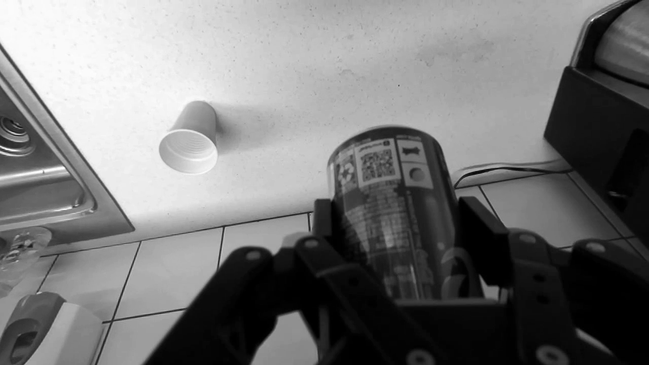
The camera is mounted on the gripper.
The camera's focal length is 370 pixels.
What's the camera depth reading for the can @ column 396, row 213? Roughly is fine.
Maybe 14 cm.
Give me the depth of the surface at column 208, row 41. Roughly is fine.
Approximately 59 cm.
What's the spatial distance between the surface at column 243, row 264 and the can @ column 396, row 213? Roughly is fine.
About 6 cm, straight-line.
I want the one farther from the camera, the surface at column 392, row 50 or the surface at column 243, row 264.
The surface at column 392, row 50 is the more distant one.
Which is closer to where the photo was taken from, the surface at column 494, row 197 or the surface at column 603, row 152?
The surface at column 603, row 152, it seems.
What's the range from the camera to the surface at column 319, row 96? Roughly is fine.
The surface at column 319, row 96 sits about 68 cm away.
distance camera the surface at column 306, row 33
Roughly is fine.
The camera is 60 cm from the surface at column 306, row 33.
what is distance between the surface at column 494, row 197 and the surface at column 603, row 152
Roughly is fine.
Straight line: 24 cm.
